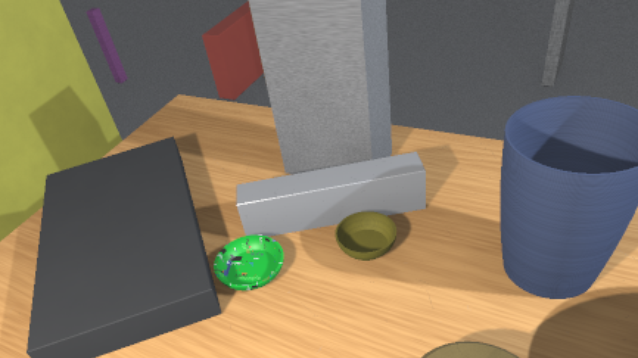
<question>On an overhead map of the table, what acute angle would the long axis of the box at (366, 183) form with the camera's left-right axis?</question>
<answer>7 degrees</answer>
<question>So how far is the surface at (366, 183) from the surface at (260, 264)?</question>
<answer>11.7 centimeters</answer>
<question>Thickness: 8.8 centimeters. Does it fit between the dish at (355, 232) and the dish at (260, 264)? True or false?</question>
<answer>false</answer>
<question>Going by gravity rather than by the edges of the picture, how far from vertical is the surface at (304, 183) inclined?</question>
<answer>90 degrees</answer>
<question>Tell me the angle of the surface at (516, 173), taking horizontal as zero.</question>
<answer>89 degrees</answer>
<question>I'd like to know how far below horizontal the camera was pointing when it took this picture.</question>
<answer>38 degrees</answer>
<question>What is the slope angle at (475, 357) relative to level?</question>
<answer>0 degrees</answer>
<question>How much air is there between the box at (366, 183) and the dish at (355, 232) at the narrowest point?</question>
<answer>0.8 centimeters</answer>
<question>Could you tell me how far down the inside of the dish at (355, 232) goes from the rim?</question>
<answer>1.5 centimeters</answer>
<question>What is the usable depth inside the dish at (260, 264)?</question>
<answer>1.1 centimeters</answer>
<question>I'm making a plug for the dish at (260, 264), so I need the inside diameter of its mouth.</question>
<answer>5.7 centimeters</answer>
